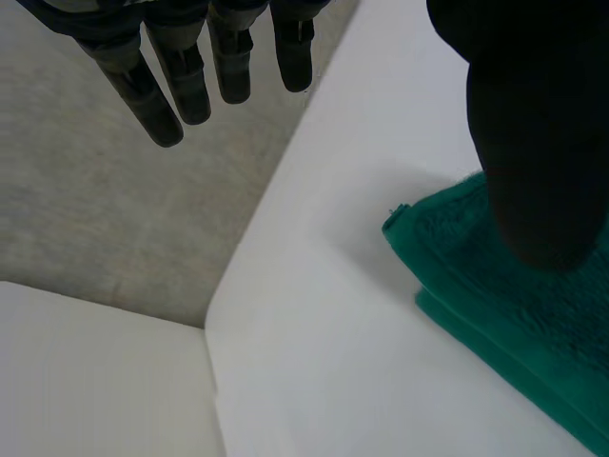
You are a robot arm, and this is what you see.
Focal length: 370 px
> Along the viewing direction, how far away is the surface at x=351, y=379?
around 0.268 meters
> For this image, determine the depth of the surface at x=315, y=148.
around 0.469 meters
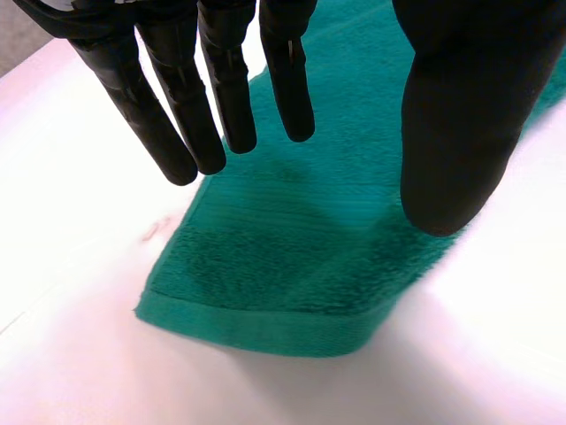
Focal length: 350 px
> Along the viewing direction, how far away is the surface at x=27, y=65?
around 0.565 meters
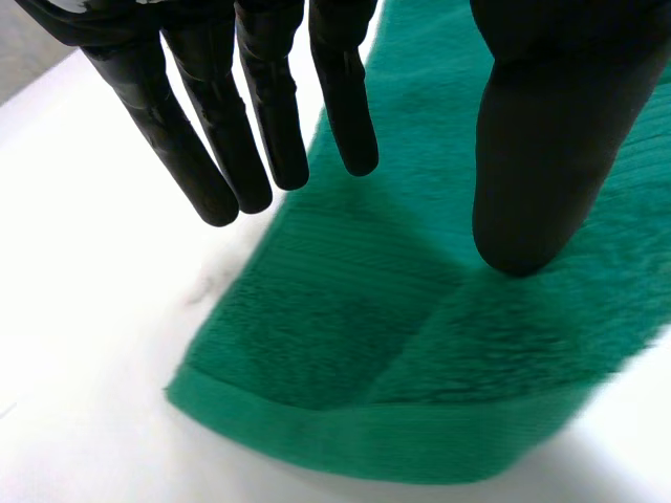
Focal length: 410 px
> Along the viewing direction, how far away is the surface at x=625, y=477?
around 0.117 meters
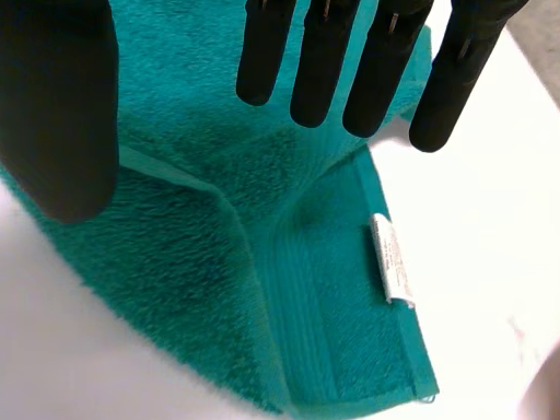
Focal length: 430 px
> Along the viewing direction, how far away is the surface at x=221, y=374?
around 0.170 meters
